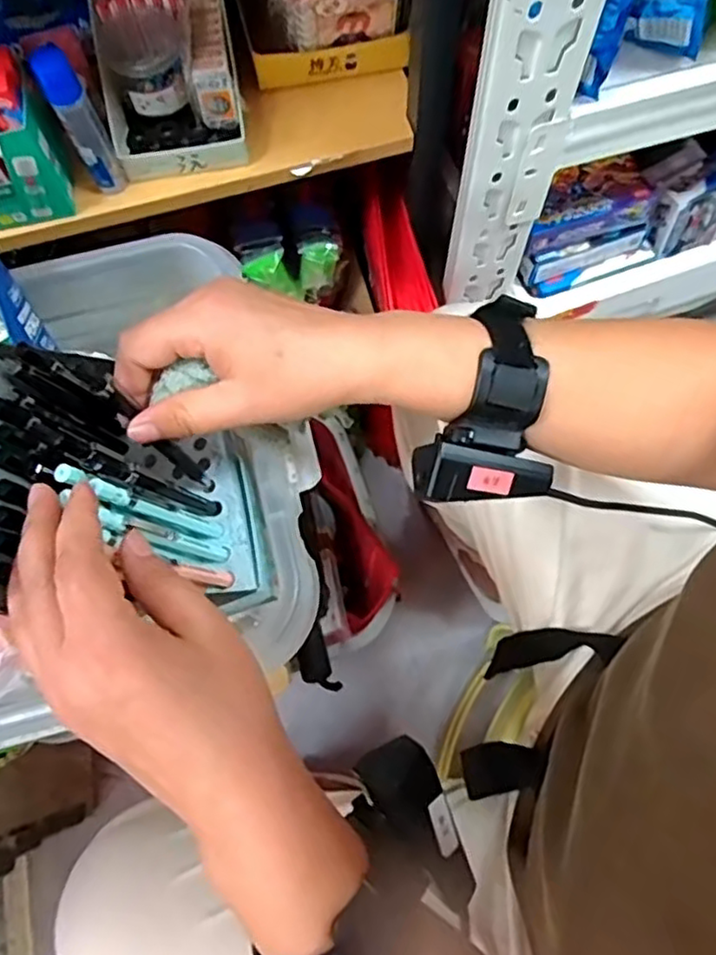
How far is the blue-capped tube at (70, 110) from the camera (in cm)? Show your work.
Edge pixels: (38, 46), (121, 191)
Actual size: about 13.3 cm
Size in the image = sqrt((121 - 38)^2 + (191 - 46)^2) = 167 px
Focal length: about 670 px
Depth = focal length * actual size / size in the image = 670 * 13.3 / 167 = 53.4 cm
